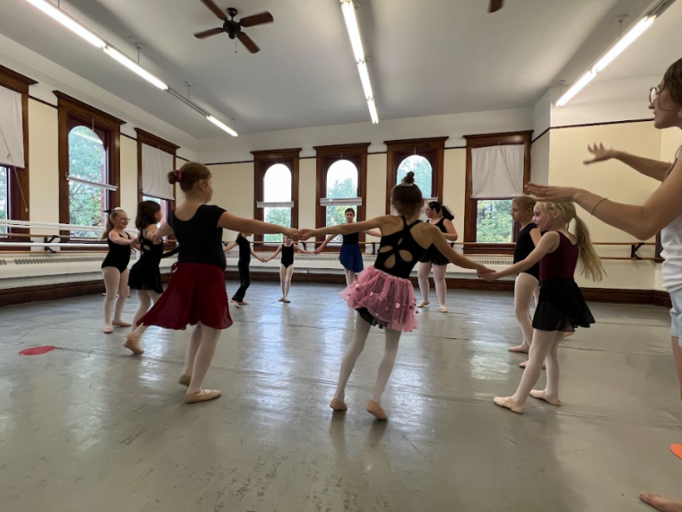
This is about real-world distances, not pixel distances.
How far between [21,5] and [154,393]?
5503mm

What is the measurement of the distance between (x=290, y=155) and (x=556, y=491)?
8842 millimetres

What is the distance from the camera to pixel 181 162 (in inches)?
359

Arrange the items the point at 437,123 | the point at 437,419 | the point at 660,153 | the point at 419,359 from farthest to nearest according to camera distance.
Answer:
the point at 437,123 → the point at 660,153 → the point at 419,359 → the point at 437,419

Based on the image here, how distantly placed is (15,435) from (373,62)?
630 centimetres

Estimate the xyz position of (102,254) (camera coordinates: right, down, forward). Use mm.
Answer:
(-4502, -25, 6133)

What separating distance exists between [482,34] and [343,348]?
16.2 feet

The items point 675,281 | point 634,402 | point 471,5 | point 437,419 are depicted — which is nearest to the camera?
point 675,281

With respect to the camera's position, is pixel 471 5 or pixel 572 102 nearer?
pixel 471 5

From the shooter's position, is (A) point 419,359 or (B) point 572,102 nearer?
(A) point 419,359

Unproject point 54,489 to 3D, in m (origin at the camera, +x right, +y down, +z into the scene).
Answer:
(-1.02, 0.83, 1.15)

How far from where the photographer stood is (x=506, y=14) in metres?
4.62

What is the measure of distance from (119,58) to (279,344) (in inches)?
186

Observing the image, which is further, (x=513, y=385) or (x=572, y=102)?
(x=572, y=102)

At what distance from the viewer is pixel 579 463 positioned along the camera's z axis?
4.90 ft

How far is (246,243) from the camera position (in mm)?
5346

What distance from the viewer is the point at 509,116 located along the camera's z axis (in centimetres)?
792

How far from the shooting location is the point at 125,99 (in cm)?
703

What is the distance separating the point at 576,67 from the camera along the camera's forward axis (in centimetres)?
597

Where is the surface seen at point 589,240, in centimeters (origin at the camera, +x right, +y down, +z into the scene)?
(145, -9, 213)

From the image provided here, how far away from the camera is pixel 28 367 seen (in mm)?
2270

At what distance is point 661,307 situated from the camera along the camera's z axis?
608 centimetres

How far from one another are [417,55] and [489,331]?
14.6 feet
